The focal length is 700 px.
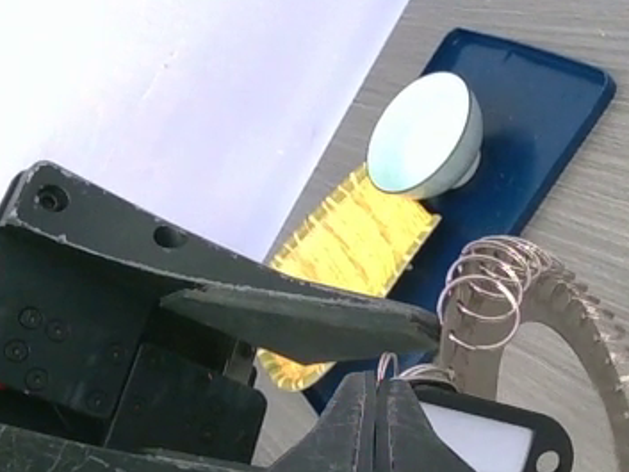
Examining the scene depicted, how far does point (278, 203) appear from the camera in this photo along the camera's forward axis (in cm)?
83.7

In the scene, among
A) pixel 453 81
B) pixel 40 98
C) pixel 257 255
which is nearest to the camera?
pixel 453 81

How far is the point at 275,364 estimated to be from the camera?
24.97 inches

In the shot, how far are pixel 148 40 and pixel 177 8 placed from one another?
0.042 meters

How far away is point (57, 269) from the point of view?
8.03 inches

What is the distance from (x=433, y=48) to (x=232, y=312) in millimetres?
565

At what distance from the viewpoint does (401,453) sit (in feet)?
0.316

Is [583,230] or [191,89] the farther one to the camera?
[191,89]

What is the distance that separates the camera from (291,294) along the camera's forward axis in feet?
0.623

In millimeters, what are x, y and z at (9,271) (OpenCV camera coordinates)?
(-82, 10, 198)

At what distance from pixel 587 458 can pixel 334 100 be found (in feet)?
1.698

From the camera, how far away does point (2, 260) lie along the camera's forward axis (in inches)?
7.78

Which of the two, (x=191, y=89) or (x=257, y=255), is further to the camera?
(x=257, y=255)

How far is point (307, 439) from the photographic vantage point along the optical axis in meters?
0.104

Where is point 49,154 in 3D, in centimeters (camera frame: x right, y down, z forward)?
(-25.2, -7.6, 71.1)

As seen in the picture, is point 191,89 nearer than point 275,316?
No

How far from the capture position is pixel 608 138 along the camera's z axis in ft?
1.628

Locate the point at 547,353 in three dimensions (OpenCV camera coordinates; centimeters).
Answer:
(16.0, 8.0, 45.9)

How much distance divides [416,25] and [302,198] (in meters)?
0.217

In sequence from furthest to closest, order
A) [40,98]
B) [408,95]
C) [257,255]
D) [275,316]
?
[257,255] > [40,98] > [408,95] > [275,316]

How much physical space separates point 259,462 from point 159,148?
1.108ft

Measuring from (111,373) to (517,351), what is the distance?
13.44 inches

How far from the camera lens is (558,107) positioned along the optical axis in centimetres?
54.3
